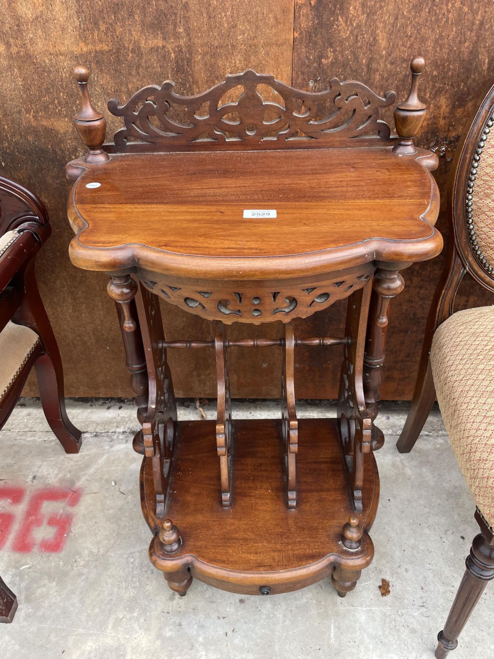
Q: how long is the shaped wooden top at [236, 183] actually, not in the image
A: It measures roughly 51.9 cm.
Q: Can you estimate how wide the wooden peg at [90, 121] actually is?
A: My estimate is 4.7 cm.
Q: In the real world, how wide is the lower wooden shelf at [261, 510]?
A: Something like 41.8 cm.
